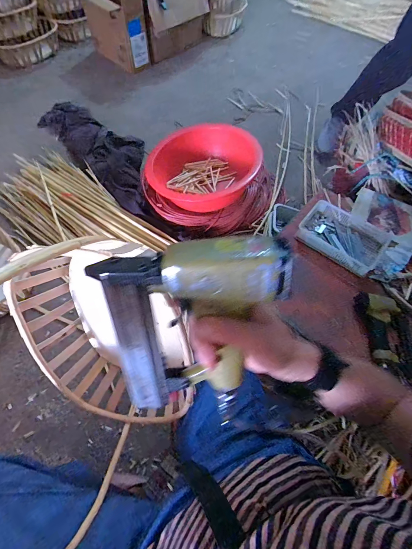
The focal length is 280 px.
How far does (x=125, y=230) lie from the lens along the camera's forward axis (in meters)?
1.068

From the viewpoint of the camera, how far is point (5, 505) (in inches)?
16.62

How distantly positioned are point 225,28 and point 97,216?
1.965 m

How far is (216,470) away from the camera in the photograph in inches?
18.49

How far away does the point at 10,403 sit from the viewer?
834 mm

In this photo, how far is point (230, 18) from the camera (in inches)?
80.00

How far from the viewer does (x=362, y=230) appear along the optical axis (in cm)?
87.6

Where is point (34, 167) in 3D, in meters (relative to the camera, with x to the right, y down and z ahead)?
(-0.769, -0.479, 1.252)

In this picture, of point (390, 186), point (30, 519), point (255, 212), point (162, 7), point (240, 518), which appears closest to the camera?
point (240, 518)

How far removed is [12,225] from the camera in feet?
3.701

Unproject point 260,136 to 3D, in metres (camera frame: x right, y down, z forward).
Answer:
(0.298, -0.762, 1.537)

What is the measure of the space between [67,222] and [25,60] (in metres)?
1.357

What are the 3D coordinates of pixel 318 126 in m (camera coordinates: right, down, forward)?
(0.674, -0.887, 1.669)

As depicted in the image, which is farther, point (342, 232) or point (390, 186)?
point (390, 186)

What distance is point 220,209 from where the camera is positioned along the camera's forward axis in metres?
1.087

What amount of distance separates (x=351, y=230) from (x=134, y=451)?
937mm

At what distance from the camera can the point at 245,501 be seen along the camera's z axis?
13.59 inches

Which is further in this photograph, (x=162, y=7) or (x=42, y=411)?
(x=162, y=7)

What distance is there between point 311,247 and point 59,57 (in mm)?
2039

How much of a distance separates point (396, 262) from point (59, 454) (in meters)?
1.131

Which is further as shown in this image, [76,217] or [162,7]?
[162,7]

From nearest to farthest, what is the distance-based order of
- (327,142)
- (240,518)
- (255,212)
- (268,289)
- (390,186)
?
1. (268,289)
2. (240,518)
3. (390,186)
4. (255,212)
5. (327,142)

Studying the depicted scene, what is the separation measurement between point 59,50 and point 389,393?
2491 millimetres
